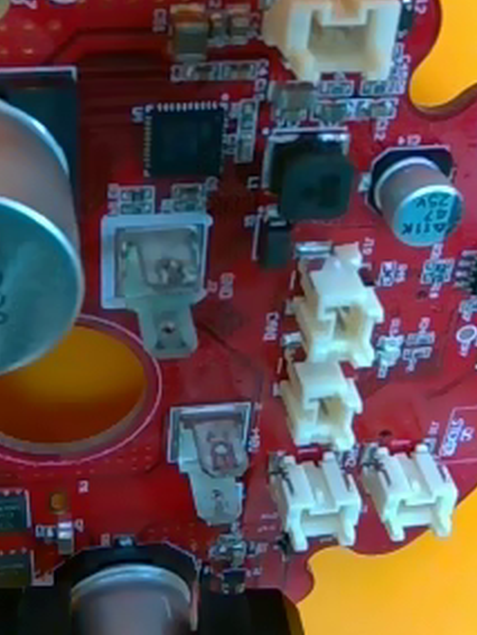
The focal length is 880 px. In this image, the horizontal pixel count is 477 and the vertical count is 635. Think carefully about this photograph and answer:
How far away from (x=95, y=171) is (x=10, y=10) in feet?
0.058

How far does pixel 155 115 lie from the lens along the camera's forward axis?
82 mm

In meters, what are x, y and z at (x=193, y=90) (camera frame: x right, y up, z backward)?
(-0.004, 0.022, -0.082)

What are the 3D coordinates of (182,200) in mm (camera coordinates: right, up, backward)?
(-6, 12, -88)

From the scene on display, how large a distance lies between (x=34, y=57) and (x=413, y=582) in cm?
10.5

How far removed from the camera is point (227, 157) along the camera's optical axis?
87 millimetres

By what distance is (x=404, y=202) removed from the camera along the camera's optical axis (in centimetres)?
9.1

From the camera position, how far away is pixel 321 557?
0.446 ft

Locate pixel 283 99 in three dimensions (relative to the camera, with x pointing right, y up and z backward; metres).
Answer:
(0.004, 0.021, -0.085)

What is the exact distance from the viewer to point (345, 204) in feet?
0.293

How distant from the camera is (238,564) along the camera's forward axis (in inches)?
4.86

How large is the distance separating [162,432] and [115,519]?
1.4cm

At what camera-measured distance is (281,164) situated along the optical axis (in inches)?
3.46

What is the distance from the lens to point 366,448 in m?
0.117

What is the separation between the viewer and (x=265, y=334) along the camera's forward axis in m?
0.100
